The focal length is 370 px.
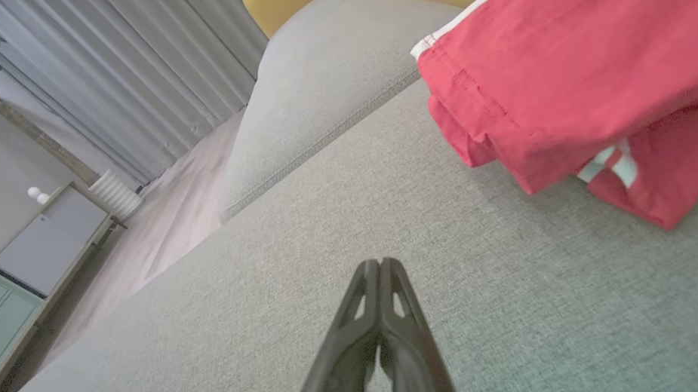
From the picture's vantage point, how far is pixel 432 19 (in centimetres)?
62.7

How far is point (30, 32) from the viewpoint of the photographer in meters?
3.31

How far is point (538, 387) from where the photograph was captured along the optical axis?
0.12m

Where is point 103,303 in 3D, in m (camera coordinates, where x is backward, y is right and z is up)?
(-1.974, -1.294, -0.569)

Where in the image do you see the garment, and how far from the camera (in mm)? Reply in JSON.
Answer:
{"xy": [616, 53], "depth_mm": 140}

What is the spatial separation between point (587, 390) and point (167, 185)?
351.1cm

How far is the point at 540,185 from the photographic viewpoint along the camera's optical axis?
0.470 feet

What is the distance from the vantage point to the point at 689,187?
0.411ft

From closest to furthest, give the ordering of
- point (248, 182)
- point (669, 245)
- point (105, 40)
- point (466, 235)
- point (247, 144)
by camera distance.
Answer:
point (669, 245) < point (466, 235) < point (248, 182) < point (247, 144) < point (105, 40)

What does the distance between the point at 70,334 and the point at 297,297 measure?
232.9 centimetres

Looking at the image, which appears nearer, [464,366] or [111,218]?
[464,366]

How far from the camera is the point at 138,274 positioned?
194.3 centimetres

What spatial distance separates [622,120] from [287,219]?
0.25 meters

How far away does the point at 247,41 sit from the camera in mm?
3581

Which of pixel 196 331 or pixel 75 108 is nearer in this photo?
pixel 196 331

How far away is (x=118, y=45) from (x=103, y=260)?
1924 mm

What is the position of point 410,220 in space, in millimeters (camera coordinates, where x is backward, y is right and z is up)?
(-219, 36, -15)

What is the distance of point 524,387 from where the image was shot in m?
0.12
